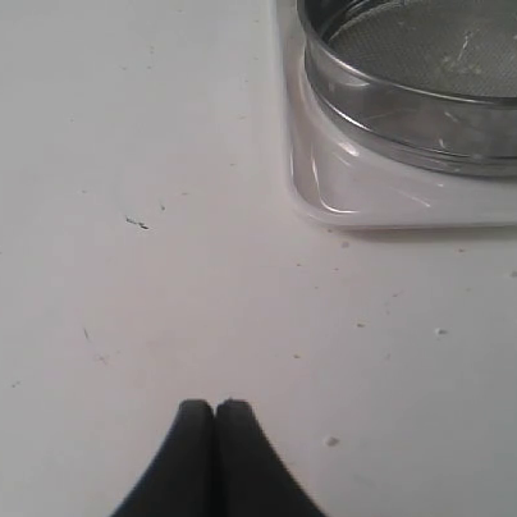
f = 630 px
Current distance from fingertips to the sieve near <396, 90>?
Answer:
About 0.23 metres from the sieve near <396, 90>.
